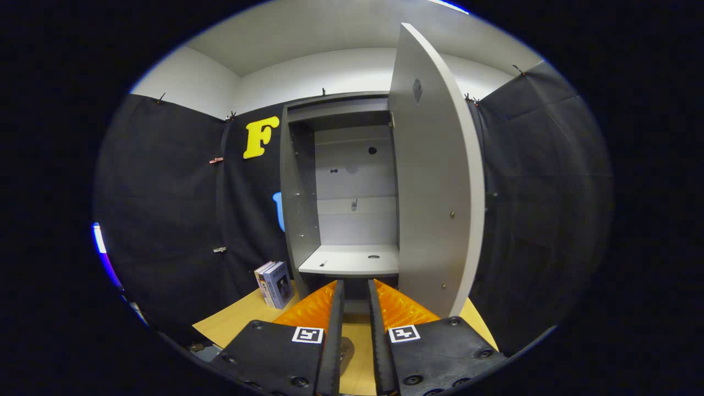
Estimate how far the spot at (323, 213) lies from the flat gray shelf near (352, 259) in the physical scene. Answer in centimeters. Answer: 28.7 centimeters.
Of the two, the spot at (289, 200) and the flat gray shelf near (352, 259), which one is farther back? Answer: The flat gray shelf near (352, 259).
I want the one farther from the camera, the shoe cabinet near (300, 192) or the spot at (510, 222). Answer: The spot at (510, 222).
Camera-to-spot at (247, 260) range, in centimeters? Answer: 98.2 centimeters.
Does the spot at (279, 274) lie farther from the camera than the spot at (490, 136)? Answer: No.
